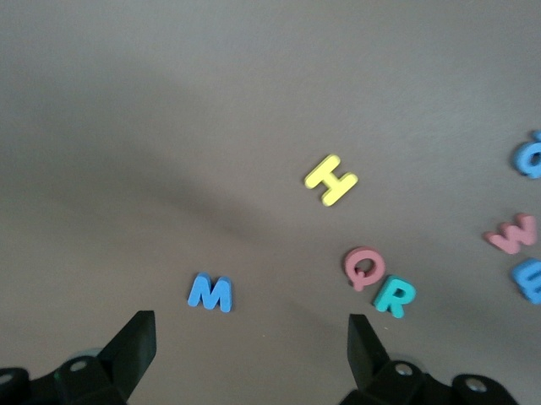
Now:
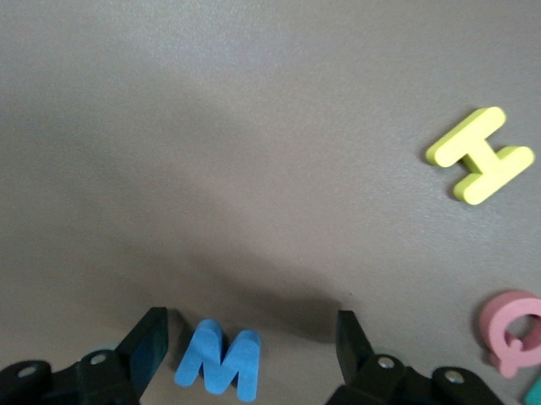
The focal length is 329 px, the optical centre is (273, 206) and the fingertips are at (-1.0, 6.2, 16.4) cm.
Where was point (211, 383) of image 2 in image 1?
[207, 304]
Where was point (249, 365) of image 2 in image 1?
[225, 294]
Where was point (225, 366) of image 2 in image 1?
[213, 295]
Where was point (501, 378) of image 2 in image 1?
[356, 292]
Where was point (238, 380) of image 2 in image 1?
[220, 301]
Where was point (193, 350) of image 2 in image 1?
[195, 288]
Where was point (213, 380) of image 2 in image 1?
[207, 302]
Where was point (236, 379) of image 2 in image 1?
[219, 301]
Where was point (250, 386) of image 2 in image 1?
[227, 304]
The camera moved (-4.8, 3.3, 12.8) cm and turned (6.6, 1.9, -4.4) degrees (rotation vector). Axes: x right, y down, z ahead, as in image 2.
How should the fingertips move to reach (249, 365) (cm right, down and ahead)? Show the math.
Same point in image 1: (225, 294)
Lens distortion: small
With the camera's turn undone = (225, 294) rotated by (-6.6, -1.9, 4.4) degrees = (203, 332)
Shift in x = 203 - 249 = -46 px
Pixels from centre = 203 - 273 = -70 px
Depth = (focal length * move right - pixels from centre * move ahead) / shift = (329 * (-4.8) - (-70) * 12.8) / (-46) = (-1579.2 - (-896)) / (-46) = -683.2 / (-46) = 14.9 cm
Right of the camera = (x - centre x) * depth / focal length = (249 - 273) * 14.9 / 329 = -1.1 cm
Down from the camera = (y - centre y) * depth / focal length = (365 - 206) * 14.9 / 329 = 7.2 cm
From the fingertips = (right, down, depth) - fingertips = (-1.1, 7.2, 14.9) - (-1.0, 6.2, 16.4) = (-0.1, 1.0, -1.5) cm
Between the fingers? yes
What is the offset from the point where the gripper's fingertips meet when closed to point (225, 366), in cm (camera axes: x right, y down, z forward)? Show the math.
Same point in image 1: (213, 295)
Lens distortion: small
With the camera's turn undone = (213, 295) rotated by (-6.6, -1.9, 4.4) degrees = (191, 332)
Shift in x = 191 - 225 = -34 px
Pixels from centre = 191 - 273 = -82 px
Depth = (focal length * move right - pixels from centre * move ahead) / shift = (329 * (-4.8) - (-82) * 12.8) / (-34) = (-1579.2 - (-1049.6)) / (-34) = -529.6 / (-34) = 15.6 cm
Right of the camera = (x - centre x) * depth / focal length = (225 - 273) * 15.6 / 329 = -2.3 cm
Down from the camera = (y - centre y) * depth / focal length = (366 - 206) * 15.6 / 329 = 7.6 cm
From the fingertips = (right, down, depth) - fingertips = (-2.3, 7.6, 15.6) - (-1.0, 6.2, 16.4) = (-1.3, 1.4, -0.8) cm
Between the fingers? maybe
